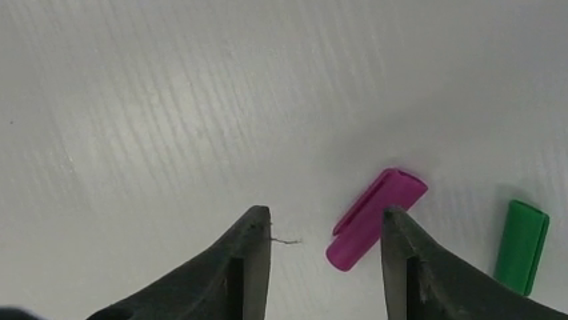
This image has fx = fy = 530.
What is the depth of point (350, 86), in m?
0.172
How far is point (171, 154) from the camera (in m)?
0.187
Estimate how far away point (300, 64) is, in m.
0.172
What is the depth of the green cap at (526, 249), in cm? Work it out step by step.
Actual span ≈ 1.4 cm
Endpoints: (500, 242), (541, 253)
Span in the image = sqrt((541 - 500)^2 + (253 - 242)^2) = 42 px
Distance from the camera = focal length * actual span / span in the image = 530 * 1.4 / 42 = 17.7 cm
